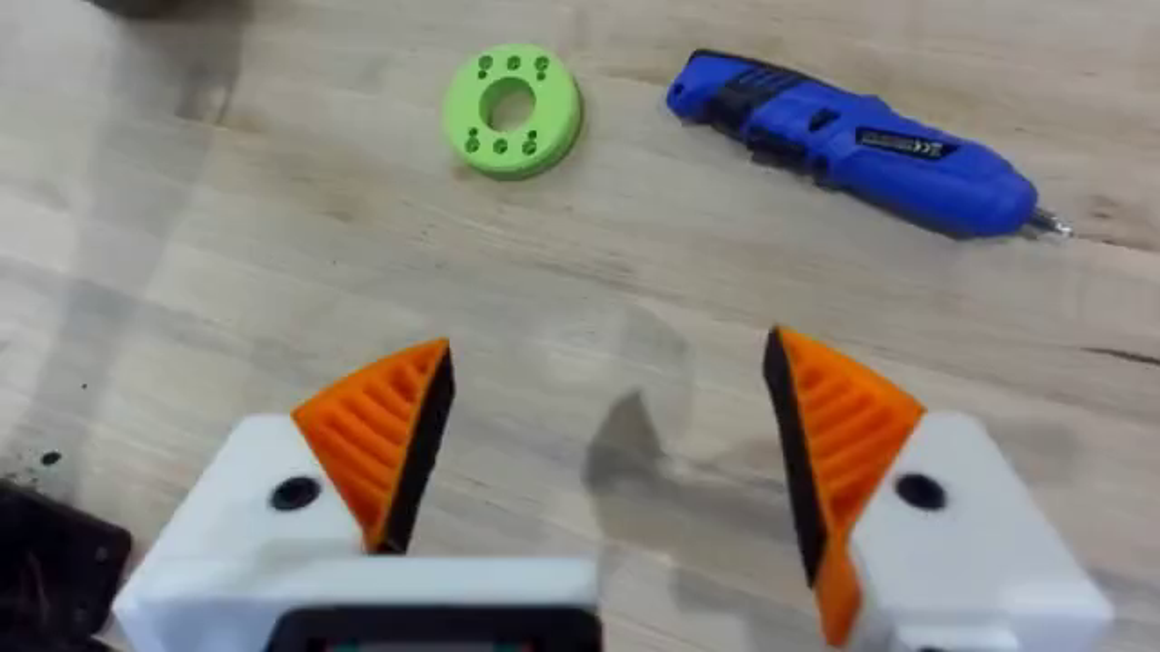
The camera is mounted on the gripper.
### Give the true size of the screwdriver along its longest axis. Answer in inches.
9.2

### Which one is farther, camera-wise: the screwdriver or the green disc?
green disc

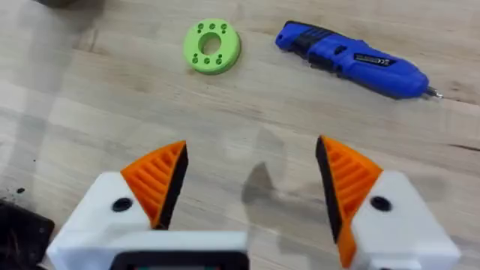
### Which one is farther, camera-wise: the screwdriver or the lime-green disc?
lime-green disc

